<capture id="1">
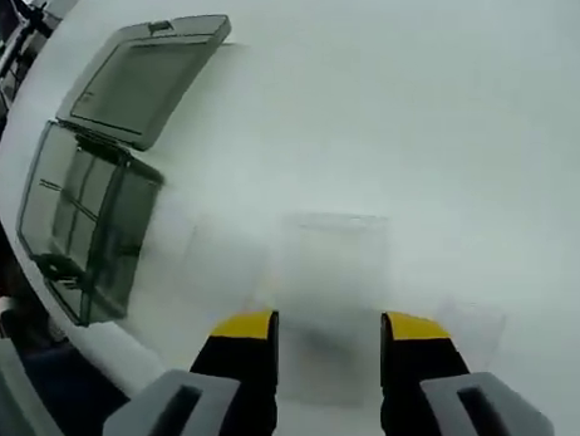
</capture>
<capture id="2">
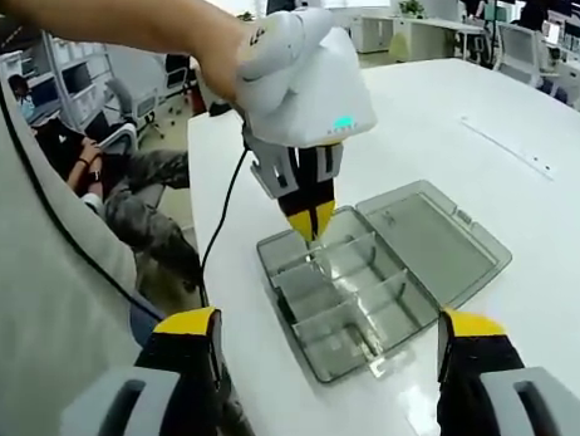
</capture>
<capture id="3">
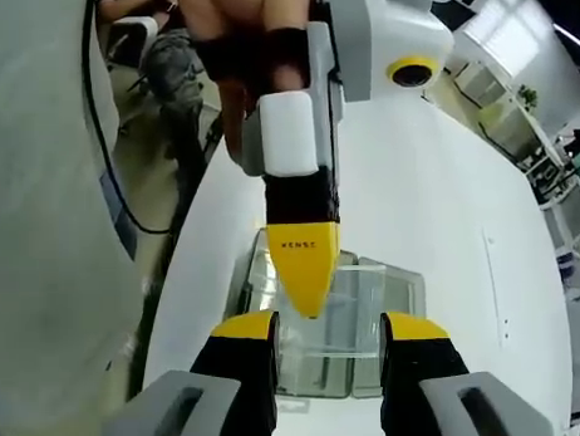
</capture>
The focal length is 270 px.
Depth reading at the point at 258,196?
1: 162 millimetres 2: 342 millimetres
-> 2
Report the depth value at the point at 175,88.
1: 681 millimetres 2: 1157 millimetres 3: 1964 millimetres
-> 1
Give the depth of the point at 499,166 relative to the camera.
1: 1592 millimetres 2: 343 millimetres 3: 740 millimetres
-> 3
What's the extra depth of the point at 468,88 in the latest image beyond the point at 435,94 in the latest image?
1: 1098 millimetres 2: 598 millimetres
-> 2
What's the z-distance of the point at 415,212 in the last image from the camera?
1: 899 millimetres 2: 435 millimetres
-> 2
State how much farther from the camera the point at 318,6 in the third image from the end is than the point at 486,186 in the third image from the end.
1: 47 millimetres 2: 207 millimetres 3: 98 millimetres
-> 1
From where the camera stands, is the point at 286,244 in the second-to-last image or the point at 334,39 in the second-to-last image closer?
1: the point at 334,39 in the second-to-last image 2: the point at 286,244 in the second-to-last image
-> 1
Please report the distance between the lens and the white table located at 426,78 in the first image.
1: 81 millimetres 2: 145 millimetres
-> 2
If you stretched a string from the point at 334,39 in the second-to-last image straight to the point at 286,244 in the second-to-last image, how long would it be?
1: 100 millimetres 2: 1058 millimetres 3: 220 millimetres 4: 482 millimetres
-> 3
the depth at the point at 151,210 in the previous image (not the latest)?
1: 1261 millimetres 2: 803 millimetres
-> 2
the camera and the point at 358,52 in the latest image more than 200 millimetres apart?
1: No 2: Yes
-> 1
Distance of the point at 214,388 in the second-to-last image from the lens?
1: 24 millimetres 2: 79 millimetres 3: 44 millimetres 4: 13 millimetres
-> 2
